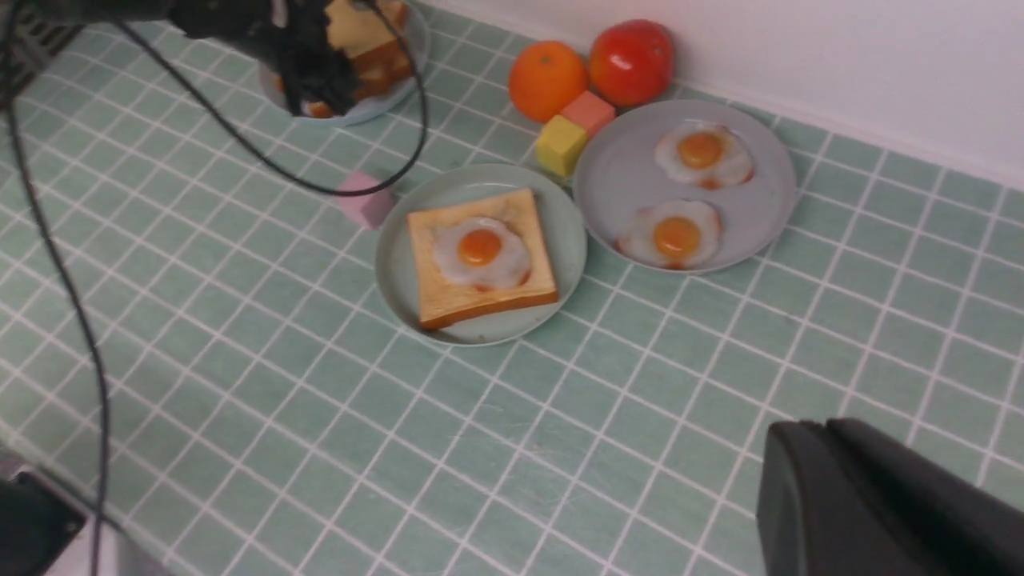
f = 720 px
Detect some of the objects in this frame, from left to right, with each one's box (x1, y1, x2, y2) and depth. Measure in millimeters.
1. pink cube: [338, 171, 394, 230]; 670 mm
2. green plate: [375, 164, 587, 346]; 647 mm
3. bread slice: [407, 189, 559, 330]; 611 mm
4. fried egg: [434, 217, 531, 291]; 624 mm
5. orange fruit: [508, 41, 589, 123]; 676 mm
6. yellow cube: [536, 115, 588, 178]; 659 mm
7. pink cube: [561, 91, 616, 138]; 673 mm
8. gray plate: [574, 100, 797, 274]; 671 mm
9. red apple: [590, 20, 674, 107]; 655 mm
10. fried egg: [616, 200, 722, 270]; 622 mm
11. fried egg: [655, 122, 754, 190]; 659 mm

